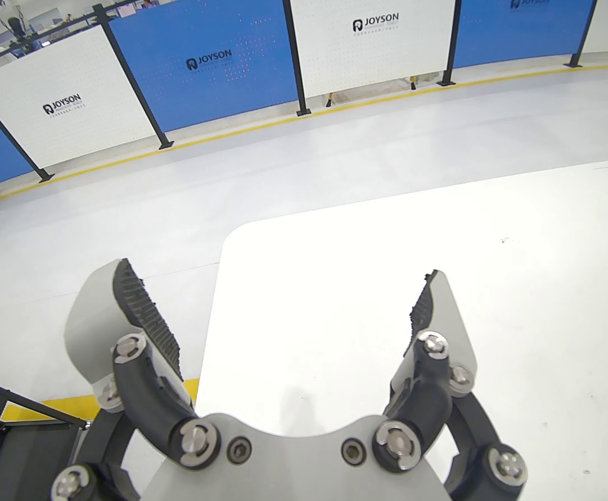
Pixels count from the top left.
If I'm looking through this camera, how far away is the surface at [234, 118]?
about 2.70 m
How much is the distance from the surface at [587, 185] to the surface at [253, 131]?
about 2.57 m
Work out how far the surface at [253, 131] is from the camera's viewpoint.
about 2.57 m
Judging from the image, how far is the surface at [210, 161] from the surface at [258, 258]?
about 2.14 m
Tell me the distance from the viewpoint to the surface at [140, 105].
about 2.42 m
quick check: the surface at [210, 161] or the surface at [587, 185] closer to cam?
the surface at [587, 185]
